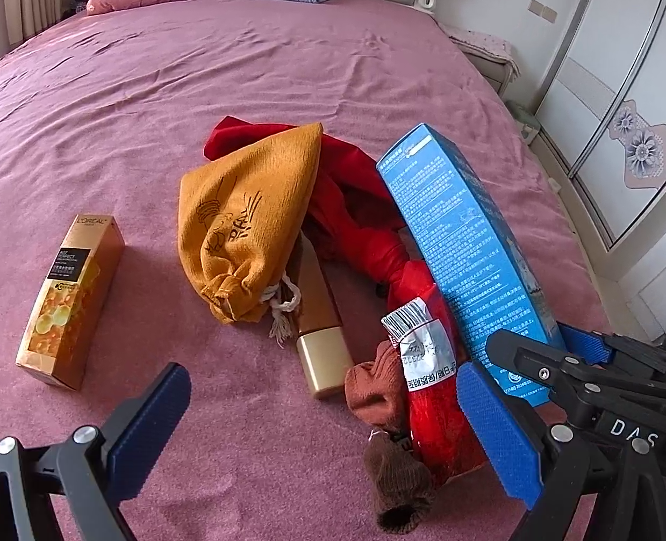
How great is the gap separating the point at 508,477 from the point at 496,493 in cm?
13.8

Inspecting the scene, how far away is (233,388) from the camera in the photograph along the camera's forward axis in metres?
0.185

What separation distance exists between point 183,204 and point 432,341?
8.02 inches

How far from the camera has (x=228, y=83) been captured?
42.3 centimetres

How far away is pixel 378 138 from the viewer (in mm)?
379

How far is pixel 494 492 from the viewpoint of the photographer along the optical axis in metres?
0.158

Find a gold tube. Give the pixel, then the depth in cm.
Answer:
(320, 327), 19.2 cm

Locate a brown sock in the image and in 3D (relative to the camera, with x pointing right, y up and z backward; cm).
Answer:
(392,483), at (2.5, -8.9, -11.6)

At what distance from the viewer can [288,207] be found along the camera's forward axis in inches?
7.46

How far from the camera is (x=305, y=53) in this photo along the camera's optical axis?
540mm

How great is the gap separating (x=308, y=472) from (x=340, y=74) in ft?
1.813

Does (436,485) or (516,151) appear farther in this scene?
(516,151)

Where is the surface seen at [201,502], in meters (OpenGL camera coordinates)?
(-0.071, -0.127, -0.137)

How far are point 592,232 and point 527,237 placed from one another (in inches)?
53.05

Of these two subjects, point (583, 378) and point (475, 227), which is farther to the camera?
point (475, 227)

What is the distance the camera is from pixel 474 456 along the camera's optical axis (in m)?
0.138

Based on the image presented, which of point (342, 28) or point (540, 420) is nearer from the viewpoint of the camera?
point (540, 420)

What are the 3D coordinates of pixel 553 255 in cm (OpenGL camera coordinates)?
(25.7, 1.7, -32.3)

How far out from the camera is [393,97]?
0.470 metres
